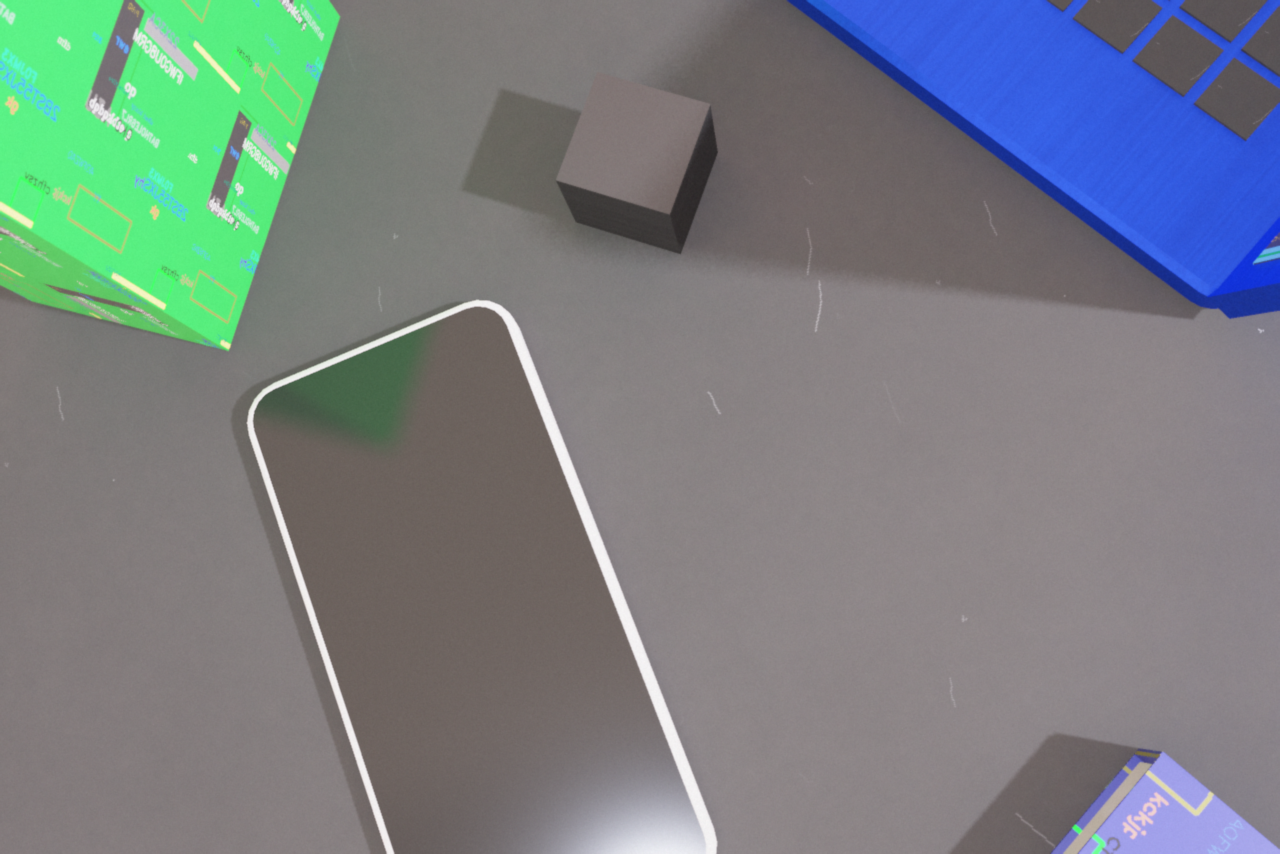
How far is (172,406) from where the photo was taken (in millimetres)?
371

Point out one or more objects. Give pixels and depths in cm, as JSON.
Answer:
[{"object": "cube", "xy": [638, 162], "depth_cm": 33.6}]

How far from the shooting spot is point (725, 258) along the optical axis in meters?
0.36

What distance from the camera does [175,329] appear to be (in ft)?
1.18

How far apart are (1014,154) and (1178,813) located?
165 millimetres

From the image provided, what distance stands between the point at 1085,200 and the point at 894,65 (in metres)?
0.06

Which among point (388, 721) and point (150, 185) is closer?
point (150, 185)

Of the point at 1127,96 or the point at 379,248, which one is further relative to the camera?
the point at 379,248

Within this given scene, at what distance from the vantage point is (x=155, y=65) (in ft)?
1.00

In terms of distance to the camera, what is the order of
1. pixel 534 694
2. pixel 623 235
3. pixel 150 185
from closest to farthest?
pixel 150 185, pixel 534 694, pixel 623 235

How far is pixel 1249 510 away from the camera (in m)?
0.33

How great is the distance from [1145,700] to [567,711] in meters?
0.14

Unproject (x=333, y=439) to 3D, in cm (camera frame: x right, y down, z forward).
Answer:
(-8.1, 0.3, 35.5)

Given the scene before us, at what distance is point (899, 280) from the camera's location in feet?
1.16

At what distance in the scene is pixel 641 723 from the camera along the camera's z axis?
33.0cm

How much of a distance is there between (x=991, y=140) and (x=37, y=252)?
0.769 feet

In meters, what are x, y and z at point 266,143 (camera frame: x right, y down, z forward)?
(-0.101, -0.077, 0.364)

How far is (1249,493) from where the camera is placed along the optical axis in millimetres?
332
